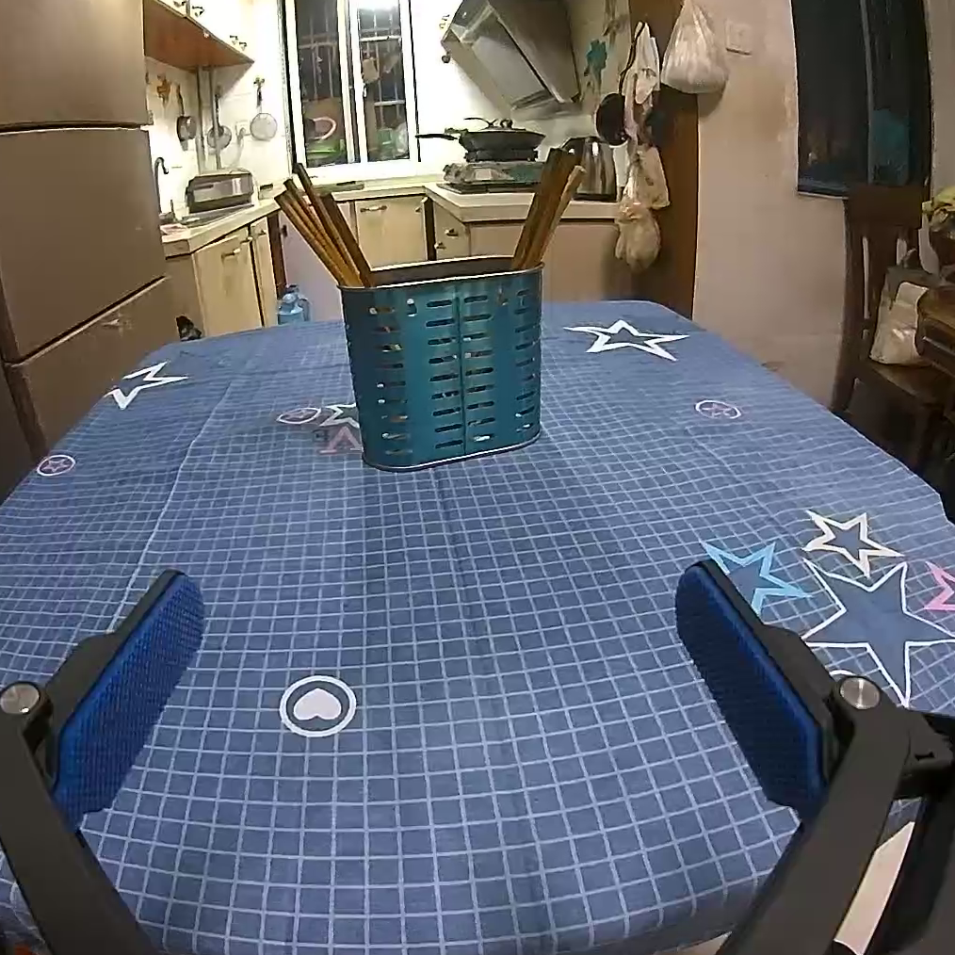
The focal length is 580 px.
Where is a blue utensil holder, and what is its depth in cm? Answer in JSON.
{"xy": [445, 339], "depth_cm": 40.4}
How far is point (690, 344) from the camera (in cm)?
65.4
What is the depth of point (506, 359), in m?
0.422
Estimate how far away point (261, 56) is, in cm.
283.0
